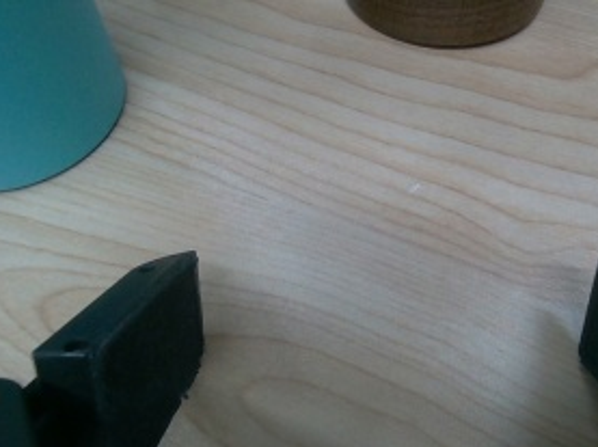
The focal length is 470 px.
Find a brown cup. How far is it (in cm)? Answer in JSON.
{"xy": [452, 24], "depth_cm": 13.6}
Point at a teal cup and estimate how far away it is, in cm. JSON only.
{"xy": [7, 104], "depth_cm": 10.1}
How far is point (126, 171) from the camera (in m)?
0.122
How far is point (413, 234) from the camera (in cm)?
11.3
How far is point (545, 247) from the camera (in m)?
0.111
